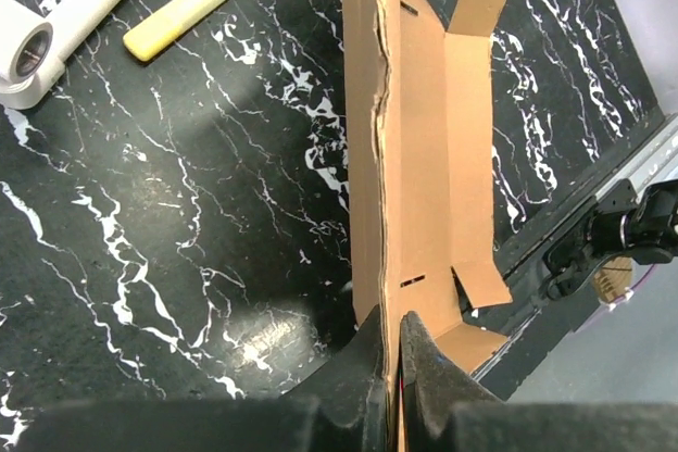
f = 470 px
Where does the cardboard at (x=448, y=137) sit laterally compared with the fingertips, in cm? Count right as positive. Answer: 4.7
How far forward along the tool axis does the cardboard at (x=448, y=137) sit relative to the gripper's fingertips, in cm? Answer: 31.3
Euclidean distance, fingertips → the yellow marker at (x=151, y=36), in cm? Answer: 37.2
